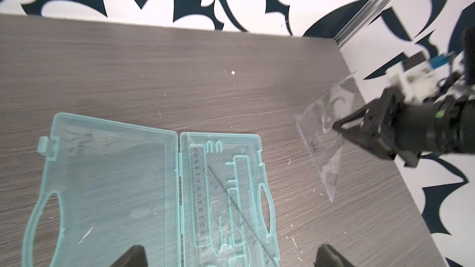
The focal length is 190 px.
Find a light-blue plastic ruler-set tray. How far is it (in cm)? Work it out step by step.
Position in the image: (117, 167)
Opposite edges: (30, 219), (275, 219)
Apparent span = 275 - 30 = 245 px
True span ≈ 33.9 cm
Depth = focal length · true span / apparent span = 190 · 33.9 / 245 = 26.3 cm
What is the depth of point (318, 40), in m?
0.59
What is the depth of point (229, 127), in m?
0.37
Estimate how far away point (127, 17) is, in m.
0.38
